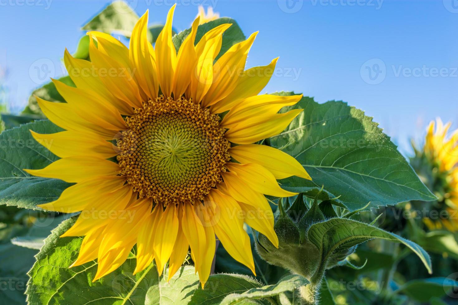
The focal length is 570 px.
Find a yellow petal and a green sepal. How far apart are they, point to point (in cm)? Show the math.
Yellow petal: pixel (77, 168), depth ≈ 41.6 cm
Green sepal: pixel (298, 208), depth ≈ 41.9 cm
Difference in the image plane ≈ 16.4 cm
Depth difference = 41.9 - 41.6 = 0.3 cm
Straight-line distance = √(difference in the image plane² + depth difference²) = √(16.4² + 0.3²) = 16.4 cm
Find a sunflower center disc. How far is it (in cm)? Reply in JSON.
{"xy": [172, 150], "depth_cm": 45.2}
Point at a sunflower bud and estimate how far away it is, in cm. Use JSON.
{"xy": [298, 239], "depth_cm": 41.4}
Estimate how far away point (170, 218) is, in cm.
43.6
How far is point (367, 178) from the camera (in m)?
0.467
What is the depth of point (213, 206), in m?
0.431
